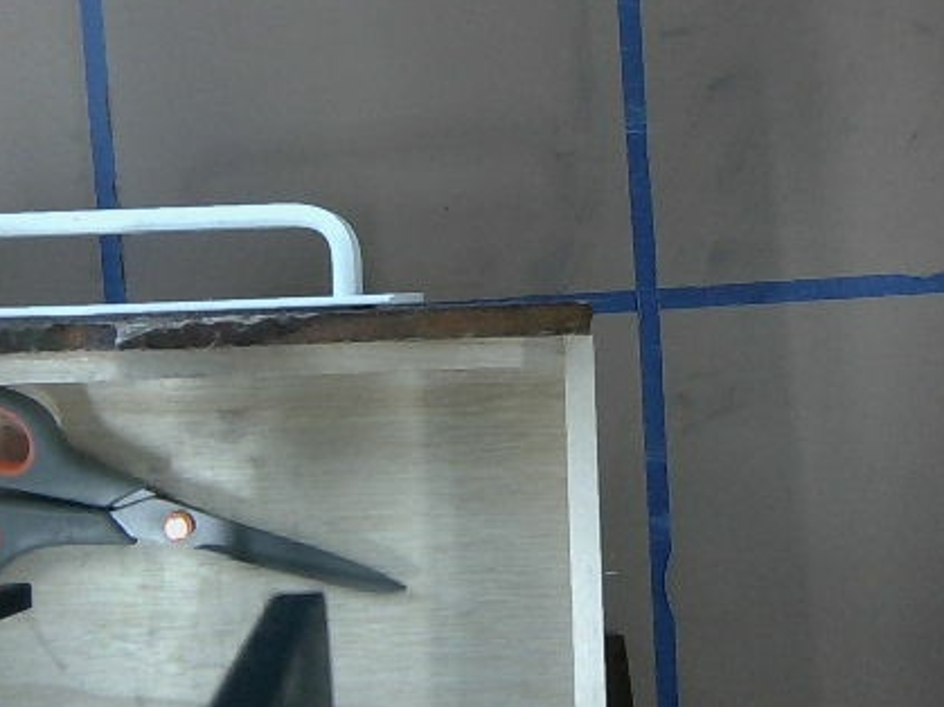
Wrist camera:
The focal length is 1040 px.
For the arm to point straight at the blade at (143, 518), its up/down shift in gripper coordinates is 64 mm down.
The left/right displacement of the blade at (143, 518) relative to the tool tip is 160 mm left.
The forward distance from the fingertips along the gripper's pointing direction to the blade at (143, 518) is 203 mm.
